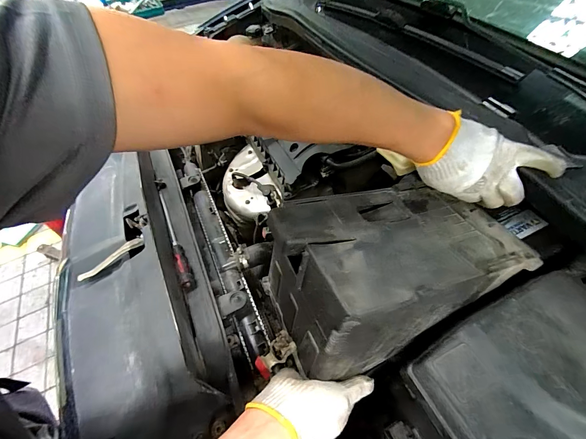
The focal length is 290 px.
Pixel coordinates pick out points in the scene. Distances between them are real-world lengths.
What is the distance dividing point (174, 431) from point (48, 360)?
148.8 cm

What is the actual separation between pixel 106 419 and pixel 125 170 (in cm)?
53.5

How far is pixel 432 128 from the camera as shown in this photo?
323 millimetres

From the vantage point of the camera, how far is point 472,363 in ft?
1.094

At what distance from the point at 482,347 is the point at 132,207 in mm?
703

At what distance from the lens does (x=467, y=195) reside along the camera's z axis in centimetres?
39.0

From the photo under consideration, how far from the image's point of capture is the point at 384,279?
313 mm

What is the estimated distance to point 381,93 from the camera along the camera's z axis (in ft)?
0.909

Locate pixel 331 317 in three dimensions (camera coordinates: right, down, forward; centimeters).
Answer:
(4.0, 10.2, 30.1)

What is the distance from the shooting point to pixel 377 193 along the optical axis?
0.446 metres

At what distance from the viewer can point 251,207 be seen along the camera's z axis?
76.3 cm

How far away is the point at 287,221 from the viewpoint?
0.346 m

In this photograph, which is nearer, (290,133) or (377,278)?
(290,133)

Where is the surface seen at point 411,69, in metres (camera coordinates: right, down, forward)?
(0.223, -0.284, 0.545)

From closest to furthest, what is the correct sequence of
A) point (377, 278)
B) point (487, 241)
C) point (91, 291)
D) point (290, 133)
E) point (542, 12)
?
point (290, 133) → point (377, 278) → point (487, 241) → point (91, 291) → point (542, 12)

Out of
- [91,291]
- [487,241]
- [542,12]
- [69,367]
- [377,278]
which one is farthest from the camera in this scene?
[542,12]

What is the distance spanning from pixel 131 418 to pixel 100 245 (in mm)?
377

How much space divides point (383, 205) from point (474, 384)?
0.244m

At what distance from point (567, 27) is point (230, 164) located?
4.031 feet

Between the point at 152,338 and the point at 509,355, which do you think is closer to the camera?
the point at 509,355

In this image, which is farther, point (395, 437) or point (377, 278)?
point (395, 437)

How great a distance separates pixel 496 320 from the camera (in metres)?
0.345

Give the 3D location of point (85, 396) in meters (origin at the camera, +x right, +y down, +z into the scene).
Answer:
(-0.345, 0.295, 0.483)
